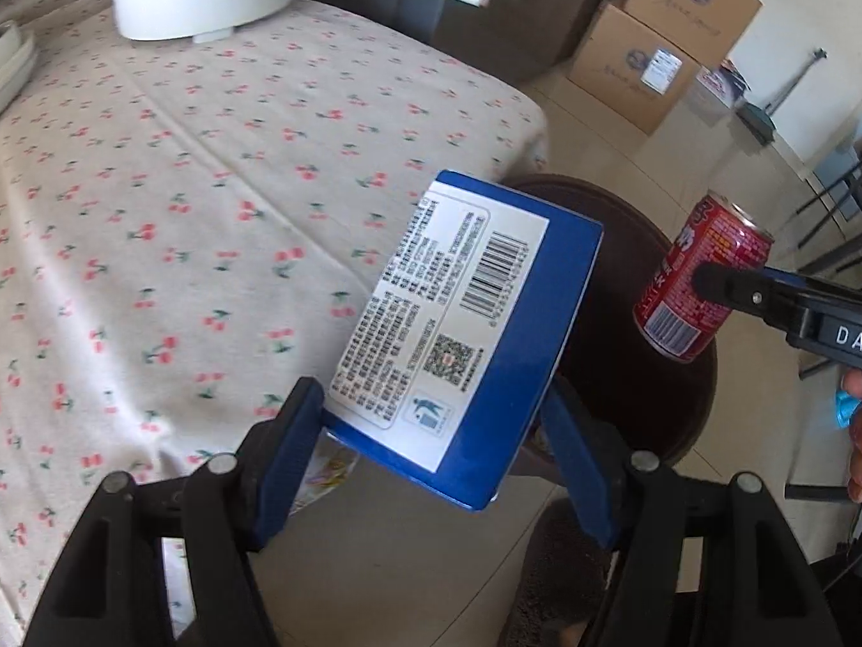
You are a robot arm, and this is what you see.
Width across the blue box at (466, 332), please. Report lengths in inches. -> about 2.1 in
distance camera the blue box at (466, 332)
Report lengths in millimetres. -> about 101 mm
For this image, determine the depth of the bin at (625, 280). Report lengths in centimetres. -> about 37.0 cm
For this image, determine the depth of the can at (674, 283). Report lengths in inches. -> about 6.6 in
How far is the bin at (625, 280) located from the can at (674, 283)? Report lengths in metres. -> about 0.216 m
